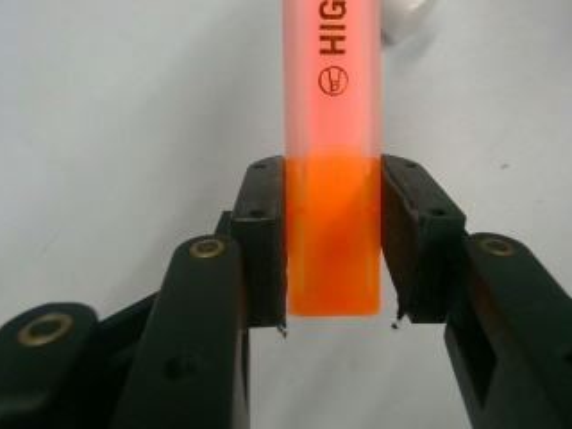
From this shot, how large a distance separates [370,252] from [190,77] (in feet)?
0.40

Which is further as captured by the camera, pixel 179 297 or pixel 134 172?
pixel 134 172

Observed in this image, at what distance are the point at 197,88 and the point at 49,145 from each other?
0.217ft

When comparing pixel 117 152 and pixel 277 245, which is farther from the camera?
pixel 117 152

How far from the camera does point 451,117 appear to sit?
174mm

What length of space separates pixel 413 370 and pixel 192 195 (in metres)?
0.12

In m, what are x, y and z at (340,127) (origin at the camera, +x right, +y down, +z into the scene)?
(0.013, -0.021, 0.094)

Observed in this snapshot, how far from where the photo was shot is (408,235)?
0.267 ft

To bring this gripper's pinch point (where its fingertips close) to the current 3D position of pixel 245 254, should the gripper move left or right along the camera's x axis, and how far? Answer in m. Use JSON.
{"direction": "left", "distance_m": 0.020}

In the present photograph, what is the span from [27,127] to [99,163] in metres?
0.03

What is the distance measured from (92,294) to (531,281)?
0.16 meters

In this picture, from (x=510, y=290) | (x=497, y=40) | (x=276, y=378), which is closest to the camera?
(x=510, y=290)

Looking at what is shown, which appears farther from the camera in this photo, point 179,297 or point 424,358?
point 424,358

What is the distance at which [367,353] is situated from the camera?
0.16 metres

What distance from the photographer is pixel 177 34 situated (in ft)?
0.58

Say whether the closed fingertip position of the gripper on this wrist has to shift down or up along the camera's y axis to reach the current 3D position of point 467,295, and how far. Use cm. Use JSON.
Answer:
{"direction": "down", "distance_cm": 2.0}

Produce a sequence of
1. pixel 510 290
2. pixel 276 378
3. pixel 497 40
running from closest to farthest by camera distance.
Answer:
pixel 510 290, pixel 276 378, pixel 497 40

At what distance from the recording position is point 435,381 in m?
0.16

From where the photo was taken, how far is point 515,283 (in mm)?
64

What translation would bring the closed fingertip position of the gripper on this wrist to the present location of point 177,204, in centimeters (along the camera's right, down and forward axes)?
(-5.7, 0.0, 5.9)

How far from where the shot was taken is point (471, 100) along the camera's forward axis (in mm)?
175

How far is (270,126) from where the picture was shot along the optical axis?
6.75 inches

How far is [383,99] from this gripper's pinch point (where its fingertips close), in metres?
0.09

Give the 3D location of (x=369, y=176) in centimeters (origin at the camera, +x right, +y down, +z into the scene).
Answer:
(2.1, -0.9, 9.5)

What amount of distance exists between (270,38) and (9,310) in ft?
0.52

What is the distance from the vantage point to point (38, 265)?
0.532 ft

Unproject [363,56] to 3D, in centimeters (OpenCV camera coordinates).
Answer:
(1.9, -3.8, 9.2)
